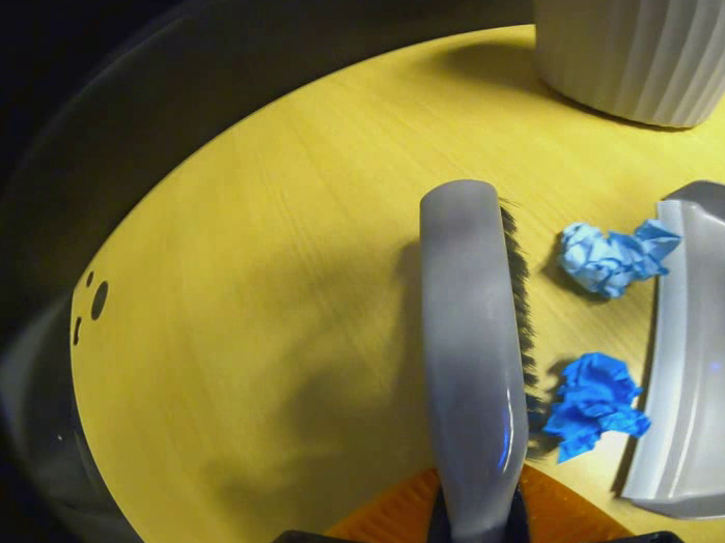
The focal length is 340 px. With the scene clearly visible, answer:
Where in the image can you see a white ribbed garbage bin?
(637, 25)

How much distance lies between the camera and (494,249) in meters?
0.117

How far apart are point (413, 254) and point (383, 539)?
156 millimetres

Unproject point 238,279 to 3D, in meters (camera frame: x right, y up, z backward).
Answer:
(-0.090, -0.003, -0.226)

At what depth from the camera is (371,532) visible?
0.230 feet

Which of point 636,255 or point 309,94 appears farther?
point 309,94

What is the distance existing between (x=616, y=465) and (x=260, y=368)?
0.650 feet

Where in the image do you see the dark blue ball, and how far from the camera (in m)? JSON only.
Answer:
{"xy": [590, 418], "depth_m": 0.092}

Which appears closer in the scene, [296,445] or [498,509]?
[498,509]

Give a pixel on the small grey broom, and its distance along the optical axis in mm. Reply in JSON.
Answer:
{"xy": [469, 331], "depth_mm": 104}

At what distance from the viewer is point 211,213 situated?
11.24 inches

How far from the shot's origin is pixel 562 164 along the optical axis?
18.4 cm

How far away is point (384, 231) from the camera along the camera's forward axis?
201mm

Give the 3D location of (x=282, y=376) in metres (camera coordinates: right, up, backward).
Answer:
(-0.049, -0.064, -0.177)

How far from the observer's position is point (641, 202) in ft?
0.487

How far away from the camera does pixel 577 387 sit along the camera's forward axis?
0.107 m

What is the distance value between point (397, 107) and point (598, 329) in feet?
0.891

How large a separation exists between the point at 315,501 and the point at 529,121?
1.063 ft

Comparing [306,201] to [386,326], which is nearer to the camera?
[386,326]

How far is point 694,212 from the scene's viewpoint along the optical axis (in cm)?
12.6

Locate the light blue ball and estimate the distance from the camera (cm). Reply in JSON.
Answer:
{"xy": [611, 256], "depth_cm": 11.4}
